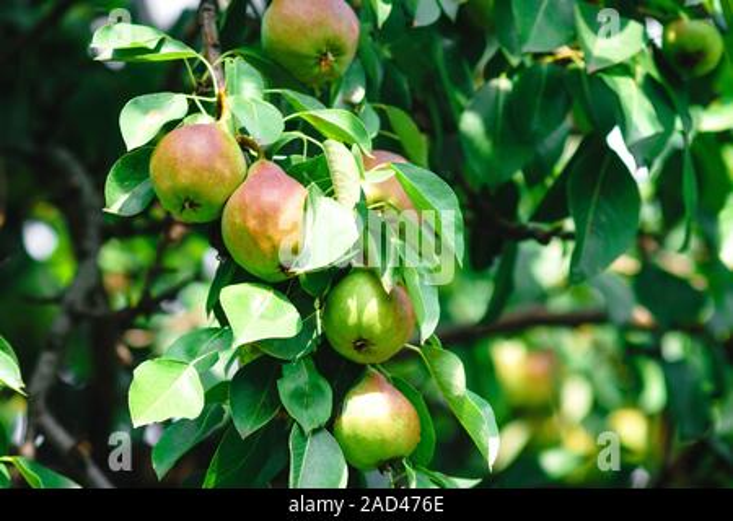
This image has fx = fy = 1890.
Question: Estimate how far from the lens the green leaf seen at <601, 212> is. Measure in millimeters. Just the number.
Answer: 1417

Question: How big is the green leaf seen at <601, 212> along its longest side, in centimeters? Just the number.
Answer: 10

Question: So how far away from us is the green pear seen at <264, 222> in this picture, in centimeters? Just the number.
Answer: 112

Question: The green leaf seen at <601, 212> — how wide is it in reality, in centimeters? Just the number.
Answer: 5

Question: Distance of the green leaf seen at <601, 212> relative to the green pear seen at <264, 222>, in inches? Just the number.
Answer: 15

